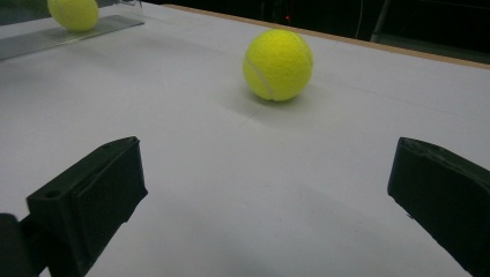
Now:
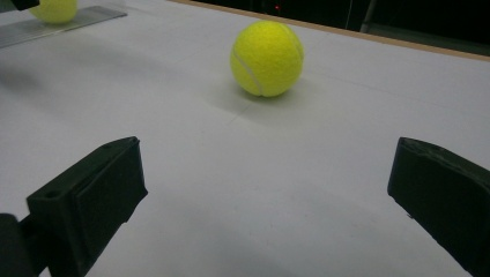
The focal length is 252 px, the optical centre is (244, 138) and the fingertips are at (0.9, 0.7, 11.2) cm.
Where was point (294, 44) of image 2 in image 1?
[304, 51]
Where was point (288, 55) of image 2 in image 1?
[298, 62]
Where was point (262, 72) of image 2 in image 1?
[273, 77]
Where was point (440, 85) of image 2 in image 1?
[446, 92]
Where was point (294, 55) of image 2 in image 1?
[303, 62]
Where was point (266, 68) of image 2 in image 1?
[277, 73]
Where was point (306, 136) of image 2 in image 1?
[314, 139]
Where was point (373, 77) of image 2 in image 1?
[381, 84]
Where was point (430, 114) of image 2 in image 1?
[435, 120]
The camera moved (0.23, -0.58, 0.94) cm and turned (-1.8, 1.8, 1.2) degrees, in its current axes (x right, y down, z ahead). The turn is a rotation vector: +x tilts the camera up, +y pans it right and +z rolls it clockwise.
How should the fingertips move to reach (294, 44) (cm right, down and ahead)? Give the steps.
In image 1: (304, 51)
Lens distortion: small
Corrected for the turn = (304, 51) rotated by (1.8, -1.8, -1.2) degrees = (294, 42)
Shift in y = 42 - 44 = -2 px, too small to triangulate
Estimated depth ≈ 20.4 cm
Right of the camera = (x - centre x) × depth / focal length = (294 - 244) × 20.4 / 252 = 4.0 cm
Down from the camera = (y - centre y) × depth / focal length = (44 - 138) × 20.4 / 252 = -7.6 cm
Offset = (right, down, depth) - fingertips = (4.0, -7.6, 20.4) - (0.9, 0.7, 11.2) = (3.1, -8.3, 9.2) cm
Between the fingers? no
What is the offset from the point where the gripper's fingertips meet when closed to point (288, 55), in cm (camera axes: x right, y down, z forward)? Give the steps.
In image 1: (298, 62)
Lens distortion: small
Corrected for the turn = (298, 62) rotated by (1.8, -1.8, -1.2) degrees = (289, 53)
Shift in y = 53 - 55 = -2 px, too small to triangulate
Estimated depth ≈ 20.2 cm
Right of the camera = (x - centre x) × depth / focal length = (288 - 244) × 20.2 / 252 = 3.5 cm
Down from the camera = (y - centre y) × depth / focal length = (55 - 138) × 20.2 / 252 = -6.7 cm
Offset = (right, down, depth) - fingertips = (3.5, -6.7, 20.2) - (0.9, 0.7, 11.2) = (2.6, -7.4, 9.0) cm
Between the fingers? no
